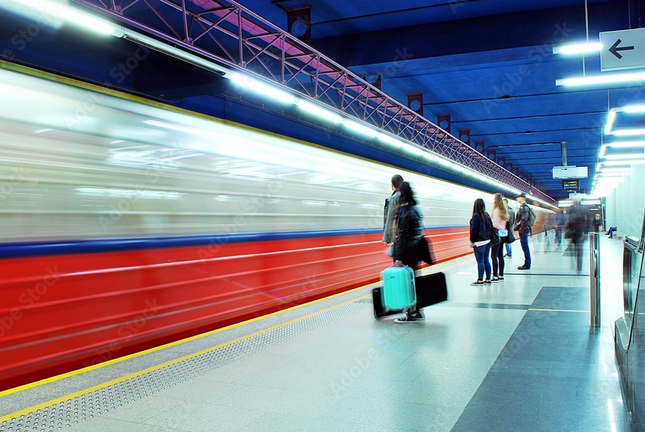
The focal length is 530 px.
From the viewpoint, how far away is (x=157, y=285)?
4833 millimetres

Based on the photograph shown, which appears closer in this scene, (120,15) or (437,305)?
(120,15)

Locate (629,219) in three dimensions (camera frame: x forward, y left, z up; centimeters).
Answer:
(2652, -1524, -20)

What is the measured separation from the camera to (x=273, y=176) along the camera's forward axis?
689 cm

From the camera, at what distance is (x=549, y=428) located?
9.29 ft

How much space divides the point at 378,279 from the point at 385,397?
7044 millimetres

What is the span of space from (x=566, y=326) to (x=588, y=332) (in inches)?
11.3

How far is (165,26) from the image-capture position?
861 cm

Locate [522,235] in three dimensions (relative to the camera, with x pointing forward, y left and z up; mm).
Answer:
(12114, -4558, -444)

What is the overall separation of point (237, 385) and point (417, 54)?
7512 millimetres

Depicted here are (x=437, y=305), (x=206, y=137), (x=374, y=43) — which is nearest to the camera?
(x=206, y=137)

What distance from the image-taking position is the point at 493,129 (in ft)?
65.4

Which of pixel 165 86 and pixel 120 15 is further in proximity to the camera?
pixel 165 86

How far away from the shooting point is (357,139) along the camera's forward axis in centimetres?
1430

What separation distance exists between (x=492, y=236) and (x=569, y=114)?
10293 mm

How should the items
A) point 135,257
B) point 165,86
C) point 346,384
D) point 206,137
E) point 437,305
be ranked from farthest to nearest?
point 165,86
point 437,305
point 206,137
point 135,257
point 346,384

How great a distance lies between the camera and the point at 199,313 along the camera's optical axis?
5411 mm

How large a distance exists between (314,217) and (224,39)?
12.5 feet

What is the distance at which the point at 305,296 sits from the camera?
7.61 metres

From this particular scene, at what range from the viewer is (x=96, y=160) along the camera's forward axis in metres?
4.28

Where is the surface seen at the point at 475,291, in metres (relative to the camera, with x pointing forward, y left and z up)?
(8.14, -2.35, -1.16)

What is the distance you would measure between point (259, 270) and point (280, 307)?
2.61 ft
